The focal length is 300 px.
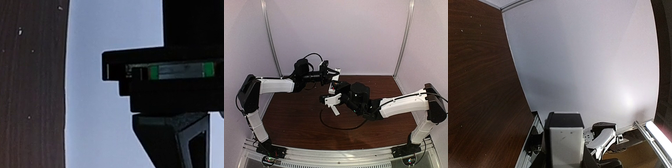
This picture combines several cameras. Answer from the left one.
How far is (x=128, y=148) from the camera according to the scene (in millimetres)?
595

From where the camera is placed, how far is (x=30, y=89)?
19.25 inches

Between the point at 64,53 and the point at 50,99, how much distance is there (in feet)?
0.37

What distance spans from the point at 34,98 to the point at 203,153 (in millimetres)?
394

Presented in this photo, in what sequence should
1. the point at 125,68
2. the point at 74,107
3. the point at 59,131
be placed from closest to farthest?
the point at 125,68, the point at 59,131, the point at 74,107

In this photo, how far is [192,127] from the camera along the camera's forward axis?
0.434ft

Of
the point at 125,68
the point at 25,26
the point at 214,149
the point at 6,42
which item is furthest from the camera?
the point at 214,149

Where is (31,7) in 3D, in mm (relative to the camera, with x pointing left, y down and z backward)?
(141, -127, -488)

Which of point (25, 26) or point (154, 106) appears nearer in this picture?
point (154, 106)

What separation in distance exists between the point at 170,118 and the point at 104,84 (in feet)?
1.65

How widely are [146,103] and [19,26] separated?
1.259 feet

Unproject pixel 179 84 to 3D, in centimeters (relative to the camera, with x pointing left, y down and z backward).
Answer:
(-2.6, 0.0, -11.5)

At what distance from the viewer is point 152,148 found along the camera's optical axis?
0.410 feet

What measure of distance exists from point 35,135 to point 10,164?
0.09 meters

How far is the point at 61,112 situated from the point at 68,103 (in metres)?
0.04

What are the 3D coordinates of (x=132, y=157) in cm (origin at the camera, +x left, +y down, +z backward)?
(-3.7, 15.0, -59.1)

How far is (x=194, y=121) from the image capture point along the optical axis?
0.447 feet

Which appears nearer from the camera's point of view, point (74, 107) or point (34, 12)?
point (34, 12)

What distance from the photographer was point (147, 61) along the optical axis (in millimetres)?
122

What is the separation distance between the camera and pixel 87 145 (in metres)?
0.62

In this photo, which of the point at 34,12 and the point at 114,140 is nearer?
the point at 34,12

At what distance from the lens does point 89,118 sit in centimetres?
62.1

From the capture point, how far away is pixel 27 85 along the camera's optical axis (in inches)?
18.91
